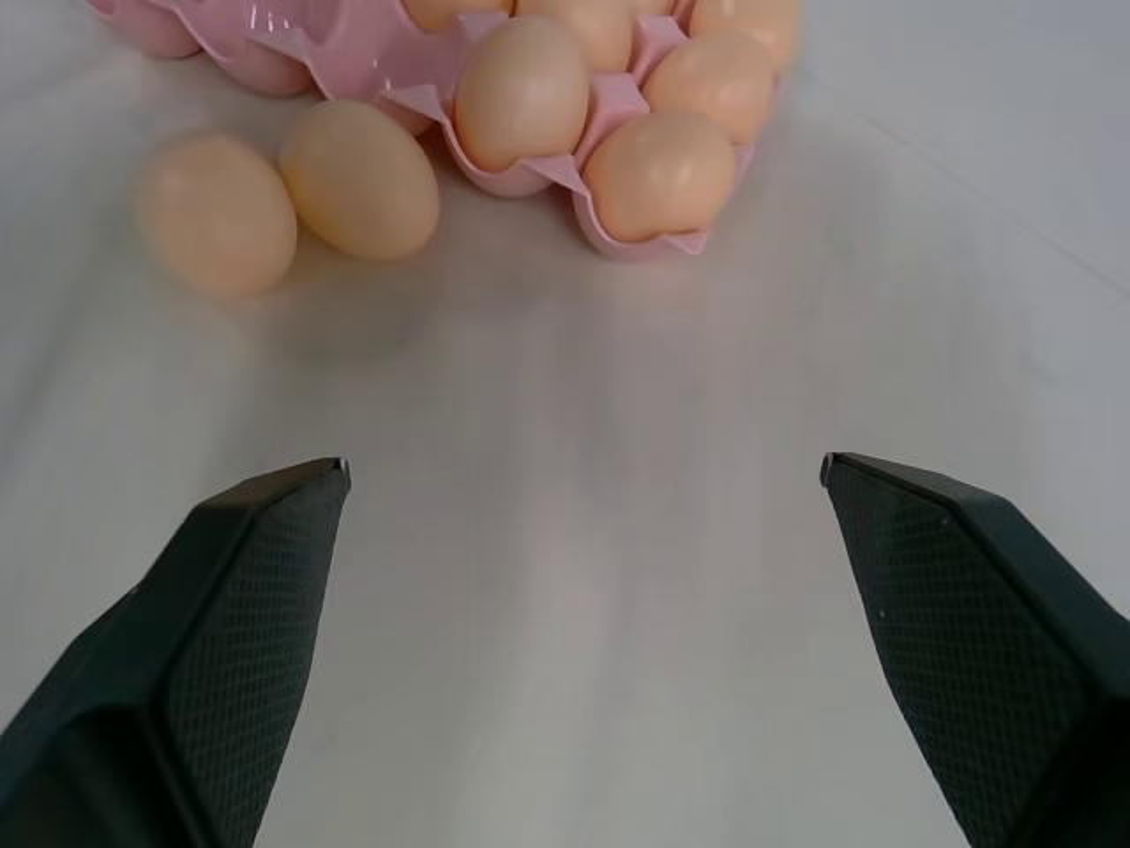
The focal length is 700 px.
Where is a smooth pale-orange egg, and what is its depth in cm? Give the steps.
Location: (359, 175)
Edges: (313, 230), (409, 134)
Apparent size = √((409 - 313)² + (230 - 134)²) = 136 px
Actual size ≈ 3.6 cm
Depth = focal length · actual size / apparent size = 700 · 3.6 / 136 = 18.5 cm
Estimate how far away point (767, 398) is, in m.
0.215
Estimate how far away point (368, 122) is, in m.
0.178
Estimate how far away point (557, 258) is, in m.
0.226
